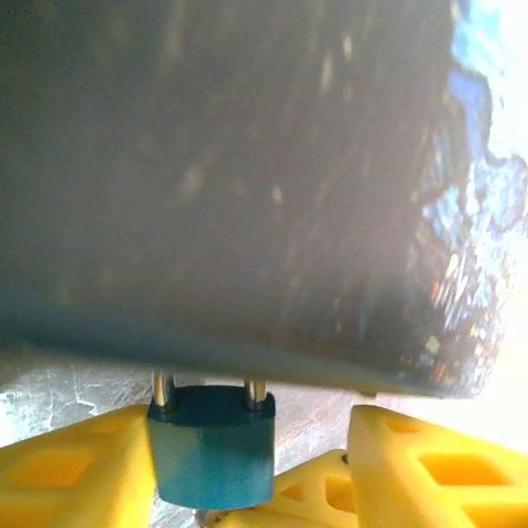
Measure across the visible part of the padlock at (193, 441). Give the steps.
True span ≈ 2.5 cm
Opposite edges: (150, 441), (272, 443)
Span in pixels = √((272 - 150)² + (443 - 441)²) = 122 px
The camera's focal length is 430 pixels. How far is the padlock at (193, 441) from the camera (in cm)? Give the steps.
Depth = focal length · true span / span in pixels = 430 · 2.5 / 122 = 8.8 cm
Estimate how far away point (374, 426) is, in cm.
7.9
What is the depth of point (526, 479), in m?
0.062
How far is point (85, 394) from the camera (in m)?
0.110
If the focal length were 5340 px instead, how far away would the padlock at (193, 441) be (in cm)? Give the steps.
Depth = focal length · true span / span in pixels = 5340 · 2.5 / 122 = 109.4 cm
